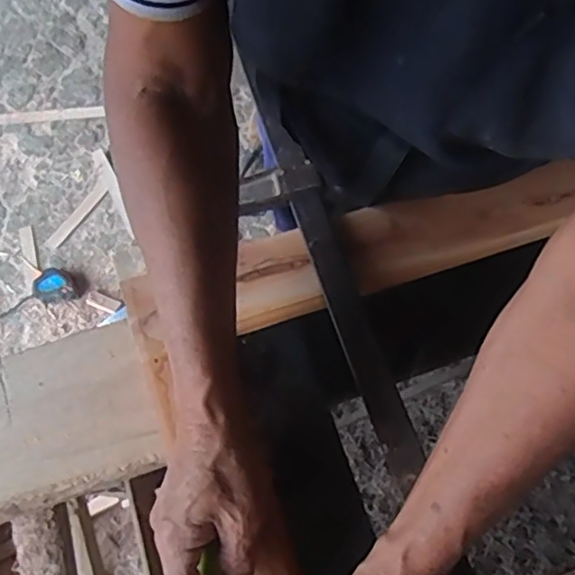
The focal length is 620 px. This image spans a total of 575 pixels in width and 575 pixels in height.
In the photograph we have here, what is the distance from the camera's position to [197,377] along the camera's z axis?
395mm

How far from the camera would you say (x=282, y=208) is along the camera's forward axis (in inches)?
21.04

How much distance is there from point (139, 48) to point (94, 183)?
1085 millimetres

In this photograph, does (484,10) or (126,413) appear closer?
(484,10)

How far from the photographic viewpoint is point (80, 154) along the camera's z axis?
1391 millimetres

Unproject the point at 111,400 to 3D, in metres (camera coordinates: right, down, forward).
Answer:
(-0.161, 0.103, 0.559)

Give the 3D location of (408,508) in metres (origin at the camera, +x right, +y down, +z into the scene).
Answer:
(0.078, 0.144, 0.406)

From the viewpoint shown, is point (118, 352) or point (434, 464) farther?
point (118, 352)

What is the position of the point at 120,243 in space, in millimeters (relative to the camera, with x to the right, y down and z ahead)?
(-367, -96, 1339)

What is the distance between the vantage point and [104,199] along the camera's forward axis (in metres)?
1.36

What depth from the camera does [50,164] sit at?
1377mm

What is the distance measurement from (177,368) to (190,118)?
6.37 inches

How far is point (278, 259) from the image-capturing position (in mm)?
525

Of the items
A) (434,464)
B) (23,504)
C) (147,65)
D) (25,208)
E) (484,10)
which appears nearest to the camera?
(484,10)

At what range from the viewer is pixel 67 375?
567 mm

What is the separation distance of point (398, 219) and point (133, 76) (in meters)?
0.27

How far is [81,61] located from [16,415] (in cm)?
115.2

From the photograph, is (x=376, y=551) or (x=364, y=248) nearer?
(x=376, y=551)

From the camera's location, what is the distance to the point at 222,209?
16.37 inches

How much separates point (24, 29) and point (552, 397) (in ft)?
5.04

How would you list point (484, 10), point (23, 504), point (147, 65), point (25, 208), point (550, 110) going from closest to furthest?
point (484, 10) → point (550, 110) → point (147, 65) → point (23, 504) → point (25, 208)

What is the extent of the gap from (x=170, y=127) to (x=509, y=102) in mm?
196

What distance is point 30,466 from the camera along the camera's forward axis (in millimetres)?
537
